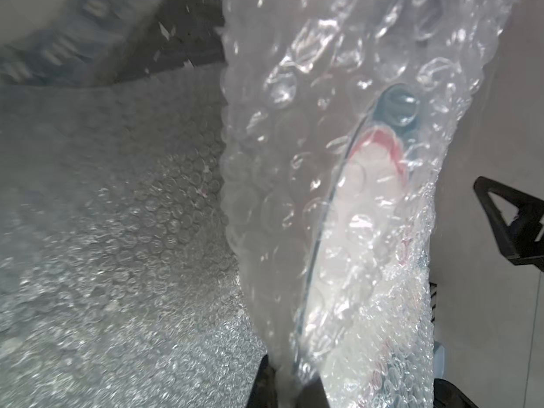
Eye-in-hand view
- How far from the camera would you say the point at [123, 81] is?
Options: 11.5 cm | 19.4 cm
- 19.4 cm
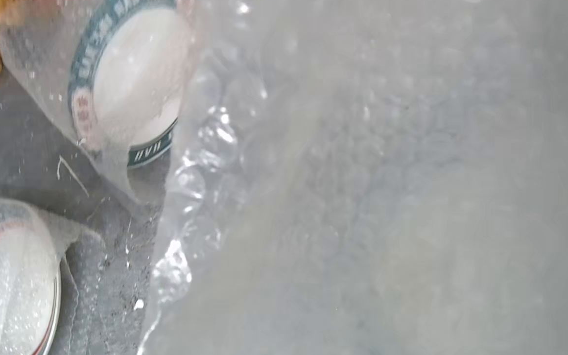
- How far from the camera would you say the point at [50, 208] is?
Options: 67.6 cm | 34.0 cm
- 34.0 cm
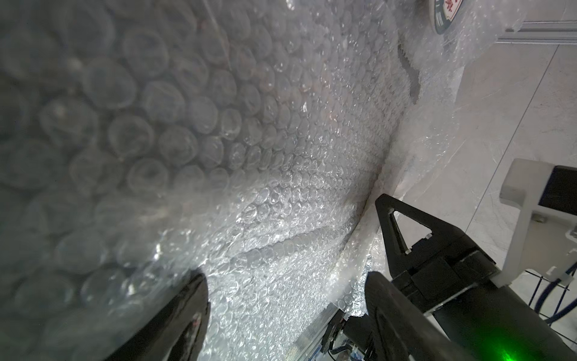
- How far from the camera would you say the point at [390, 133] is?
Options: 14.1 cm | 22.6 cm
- 22.6 cm
